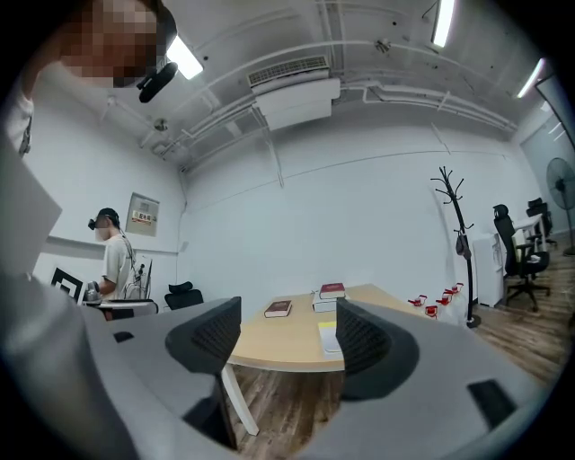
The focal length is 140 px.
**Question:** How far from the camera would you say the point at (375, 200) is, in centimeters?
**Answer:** approx. 128.4 cm

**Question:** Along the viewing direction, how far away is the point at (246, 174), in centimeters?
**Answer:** approx. 175.9 cm

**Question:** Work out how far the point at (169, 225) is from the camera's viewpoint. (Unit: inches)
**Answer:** approx. 65.1 in

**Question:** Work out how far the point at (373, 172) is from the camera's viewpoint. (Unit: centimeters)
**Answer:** approx. 133.7 cm

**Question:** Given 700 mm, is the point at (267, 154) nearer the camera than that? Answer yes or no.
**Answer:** no

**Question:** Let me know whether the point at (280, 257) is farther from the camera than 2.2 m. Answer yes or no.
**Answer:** no

